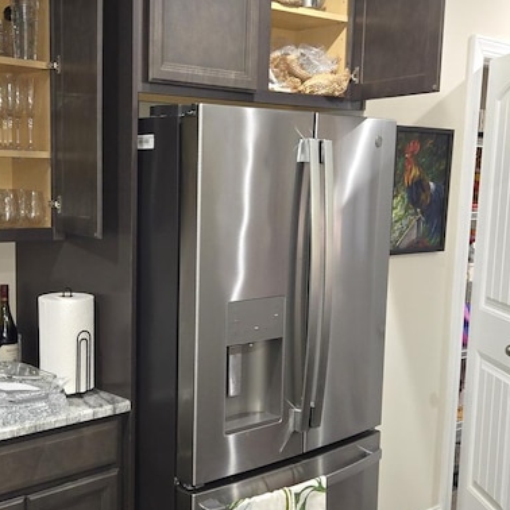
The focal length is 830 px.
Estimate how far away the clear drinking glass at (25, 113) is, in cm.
253.5
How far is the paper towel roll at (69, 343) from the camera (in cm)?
252.5
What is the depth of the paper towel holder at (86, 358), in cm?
254.1
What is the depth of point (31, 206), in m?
2.559
